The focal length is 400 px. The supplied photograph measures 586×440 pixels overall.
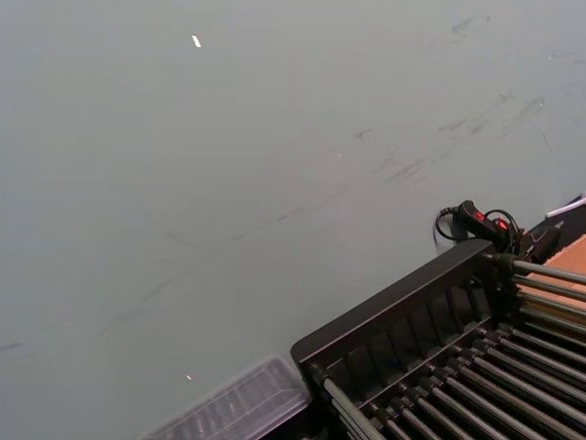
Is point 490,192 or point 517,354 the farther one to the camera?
point 490,192

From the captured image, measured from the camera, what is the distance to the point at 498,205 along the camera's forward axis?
52.0 centimetres

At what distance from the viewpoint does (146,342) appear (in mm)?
404

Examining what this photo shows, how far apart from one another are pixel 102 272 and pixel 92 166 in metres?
0.099

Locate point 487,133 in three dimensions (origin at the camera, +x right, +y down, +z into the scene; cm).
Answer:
(24.3, -10.8, 49.1)

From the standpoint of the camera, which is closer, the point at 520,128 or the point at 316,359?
the point at 316,359

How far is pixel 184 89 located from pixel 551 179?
49.9 cm

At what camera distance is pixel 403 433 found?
33.5cm

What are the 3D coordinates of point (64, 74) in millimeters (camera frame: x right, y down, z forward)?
(-192, -122, 337)

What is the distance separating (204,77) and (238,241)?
16.0 cm

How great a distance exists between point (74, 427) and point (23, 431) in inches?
1.74

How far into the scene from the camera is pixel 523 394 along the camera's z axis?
0.318 meters

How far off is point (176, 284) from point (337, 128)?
23.0 cm

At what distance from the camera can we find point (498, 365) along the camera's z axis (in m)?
0.361

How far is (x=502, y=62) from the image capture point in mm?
479

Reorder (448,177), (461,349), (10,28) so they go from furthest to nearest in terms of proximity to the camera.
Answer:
(448,177) → (461,349) → (10,28)

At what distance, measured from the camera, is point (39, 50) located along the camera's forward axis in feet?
1.078

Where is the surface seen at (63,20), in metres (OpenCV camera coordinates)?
(-0.187, -0.163, 0.328)

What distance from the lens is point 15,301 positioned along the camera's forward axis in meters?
0.365

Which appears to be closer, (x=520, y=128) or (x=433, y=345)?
(x=433, y=345)

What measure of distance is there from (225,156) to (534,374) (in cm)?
33.7

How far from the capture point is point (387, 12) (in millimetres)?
409

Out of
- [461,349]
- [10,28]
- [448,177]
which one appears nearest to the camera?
[10,28]
